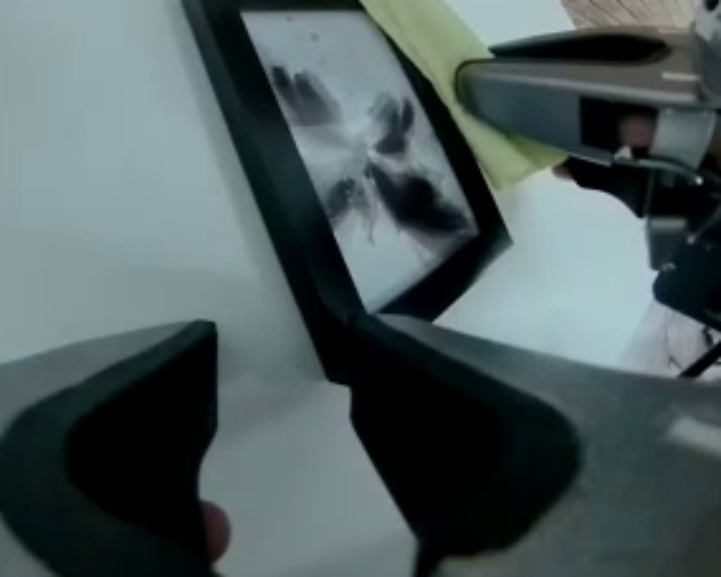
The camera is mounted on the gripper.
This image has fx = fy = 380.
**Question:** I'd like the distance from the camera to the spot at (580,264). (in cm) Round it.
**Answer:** approximately 27 centimeters

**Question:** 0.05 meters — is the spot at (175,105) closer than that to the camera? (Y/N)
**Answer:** N

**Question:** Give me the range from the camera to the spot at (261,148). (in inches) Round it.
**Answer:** approximately 4 inches

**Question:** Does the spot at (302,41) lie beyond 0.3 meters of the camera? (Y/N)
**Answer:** N

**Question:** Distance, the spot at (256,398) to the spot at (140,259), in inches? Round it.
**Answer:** approximately 2 inches

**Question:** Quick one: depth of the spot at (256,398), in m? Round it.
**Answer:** approximately 0.12 meters

